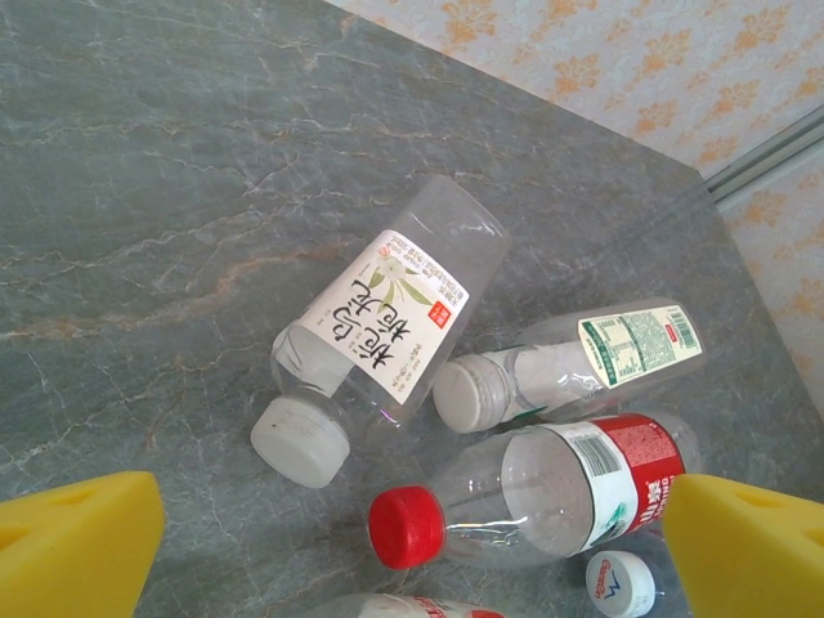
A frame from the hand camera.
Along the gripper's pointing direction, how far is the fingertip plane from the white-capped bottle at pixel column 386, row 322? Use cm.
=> 14.2
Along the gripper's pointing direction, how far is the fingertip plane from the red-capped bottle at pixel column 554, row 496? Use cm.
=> 10.9
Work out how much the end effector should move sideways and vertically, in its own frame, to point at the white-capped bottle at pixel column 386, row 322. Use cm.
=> left by 1.2, down by 3.7
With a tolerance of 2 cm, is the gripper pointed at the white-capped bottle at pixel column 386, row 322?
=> no
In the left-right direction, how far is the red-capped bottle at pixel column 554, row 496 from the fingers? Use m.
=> right by 0.068
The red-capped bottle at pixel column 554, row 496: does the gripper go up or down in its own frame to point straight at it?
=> down
